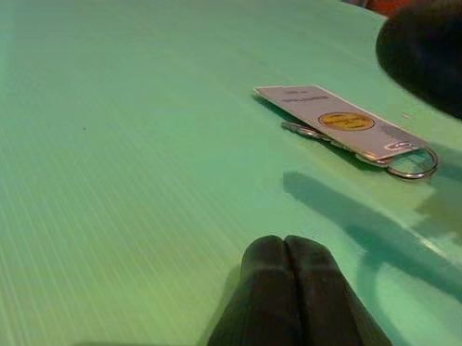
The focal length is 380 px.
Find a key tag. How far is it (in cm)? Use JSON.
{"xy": [378, 143], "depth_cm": 18.7}
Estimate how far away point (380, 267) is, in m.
0.130
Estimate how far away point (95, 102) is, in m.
0.189
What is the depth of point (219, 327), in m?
0.084
